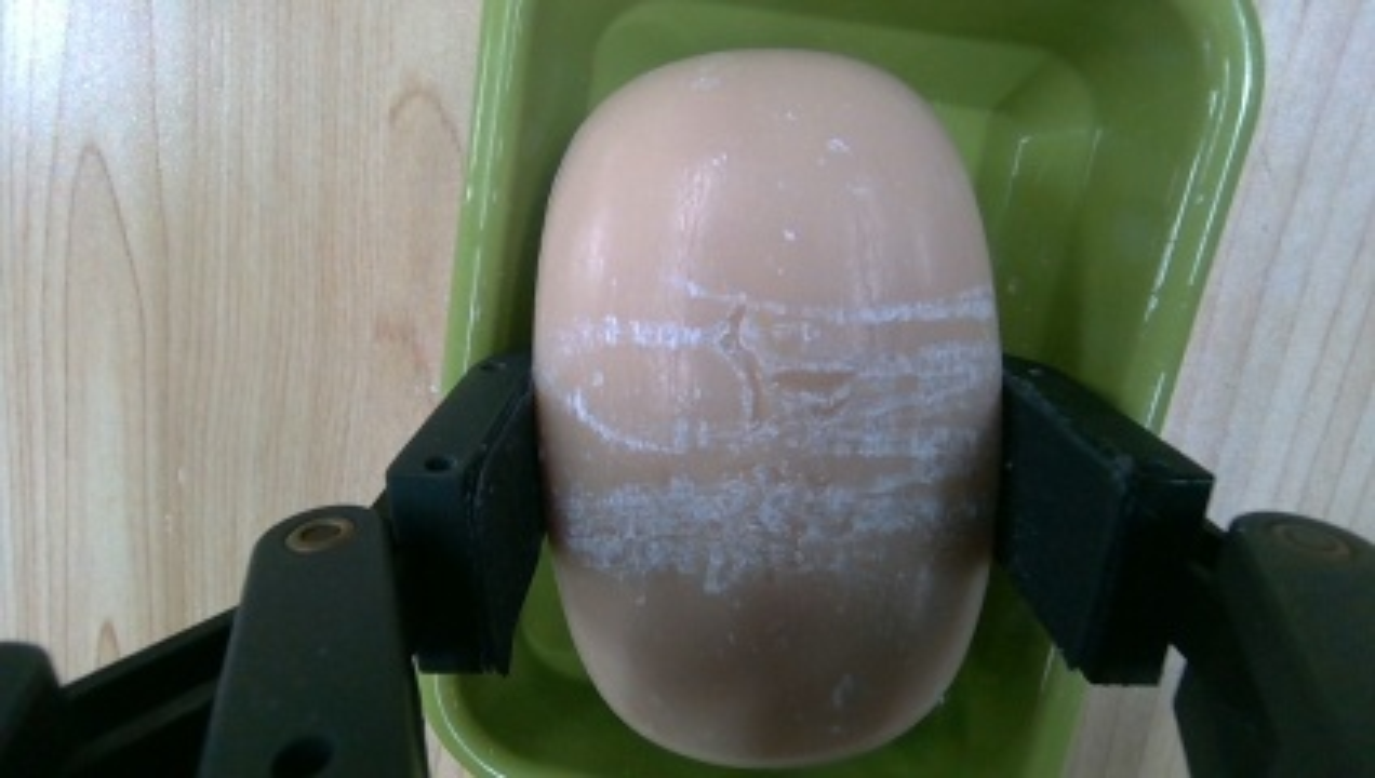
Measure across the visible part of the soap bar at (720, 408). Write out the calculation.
Physical size ≈ 4.8 cm
Endpoints: (539, 408), (997, 408)
Size in pixels = 997 - 539 = 458 px
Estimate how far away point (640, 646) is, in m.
0.072
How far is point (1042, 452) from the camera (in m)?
0.072
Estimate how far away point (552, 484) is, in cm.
7.7
